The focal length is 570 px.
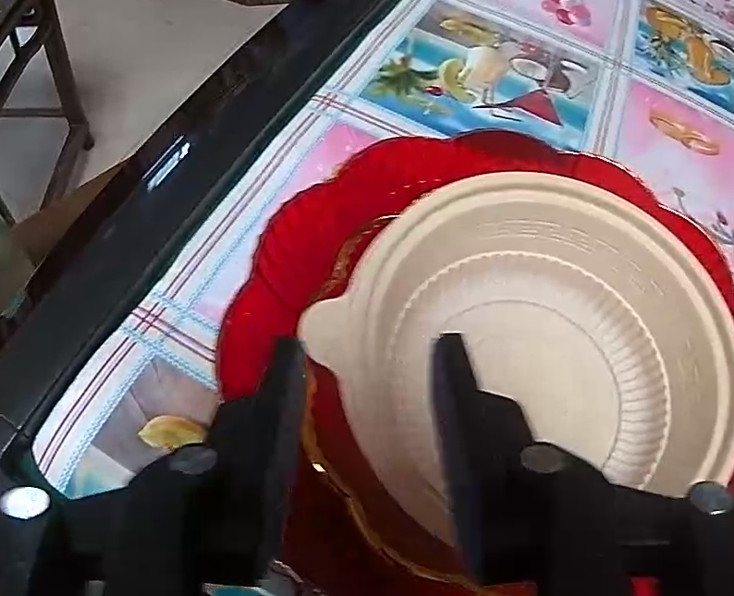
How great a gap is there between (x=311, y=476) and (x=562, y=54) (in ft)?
1.014

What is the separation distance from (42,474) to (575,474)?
17.9 centimetres

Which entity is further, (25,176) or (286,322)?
(25,176)

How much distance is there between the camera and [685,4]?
1.335 feet

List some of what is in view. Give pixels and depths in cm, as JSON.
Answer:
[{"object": "red plate", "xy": [294, 237], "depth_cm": 18.8}, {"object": "table", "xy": [89, 298], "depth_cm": 21.0}, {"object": "tan plate", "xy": [541, 329], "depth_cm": 18.0}]

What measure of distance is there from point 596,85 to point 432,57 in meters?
0.108

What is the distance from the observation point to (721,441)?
0.475 feet

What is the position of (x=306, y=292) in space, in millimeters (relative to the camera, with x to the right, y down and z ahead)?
(-20, -2, 184)

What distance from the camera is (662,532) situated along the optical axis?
7.1 centimetres

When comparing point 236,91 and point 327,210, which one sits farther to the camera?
point 236,91

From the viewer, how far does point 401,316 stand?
0.569ft

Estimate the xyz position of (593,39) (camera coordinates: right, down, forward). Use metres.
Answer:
(0.162, -0.176, 0.347)

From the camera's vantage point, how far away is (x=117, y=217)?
0.760 ft

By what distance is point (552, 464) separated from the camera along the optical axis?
7.9 cm

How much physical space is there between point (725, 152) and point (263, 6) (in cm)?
150.1

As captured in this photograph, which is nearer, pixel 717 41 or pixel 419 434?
pixel 419 434

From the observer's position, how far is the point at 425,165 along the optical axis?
213 millimetres

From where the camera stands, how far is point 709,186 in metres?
0.291
